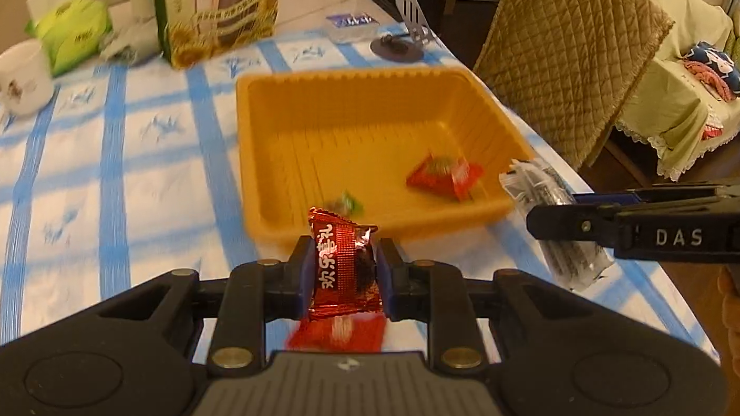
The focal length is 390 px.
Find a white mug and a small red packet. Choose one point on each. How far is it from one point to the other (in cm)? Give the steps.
White mug: at (17, 79), depth ≈ 37.5 cm
Small red packet: at (446, 176), depth ≈ 36.8 cm
Gap across the image ≈ 54.6 cm
Depth gap = 37.5 - 36.8 = 0.7 cm
Distance = √(gap across the image² + depth gap²) = √(54.6² + 0.7²) = 54.6 cm
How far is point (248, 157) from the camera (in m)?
0.314
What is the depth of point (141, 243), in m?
0.311
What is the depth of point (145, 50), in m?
0.517
